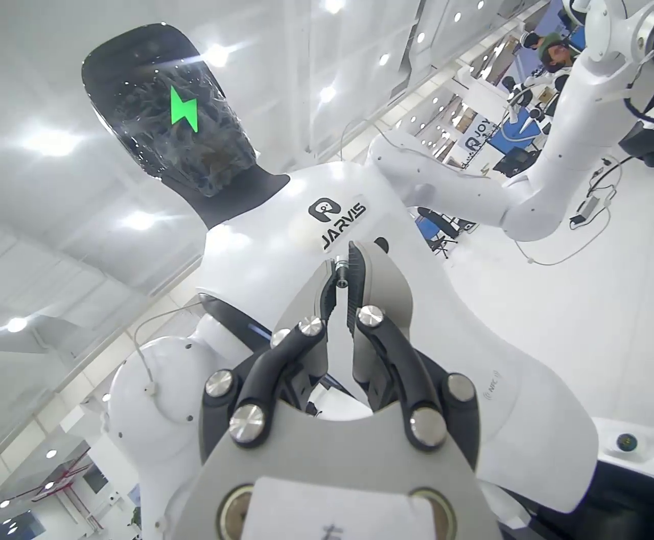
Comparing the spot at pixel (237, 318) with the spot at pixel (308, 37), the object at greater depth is the spot at pixel (308, 37).
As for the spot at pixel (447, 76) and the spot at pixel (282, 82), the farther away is the spot at pixel (447, 76).
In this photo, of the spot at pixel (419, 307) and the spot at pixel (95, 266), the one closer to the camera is the spot at pixel (419, 307).
